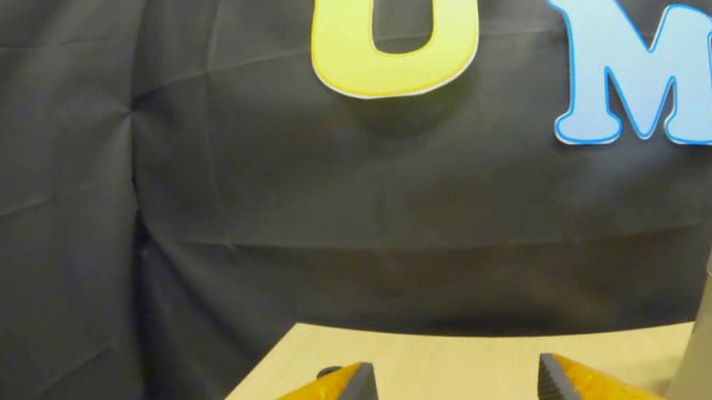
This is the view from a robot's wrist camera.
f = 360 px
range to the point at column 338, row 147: 62.0 cm.
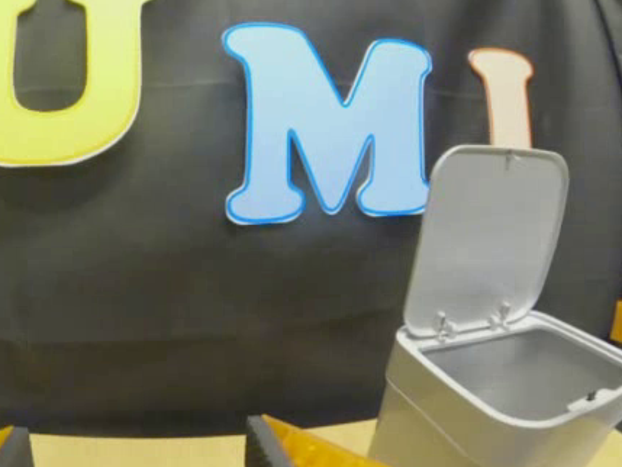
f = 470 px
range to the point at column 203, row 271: 66.3 cm.
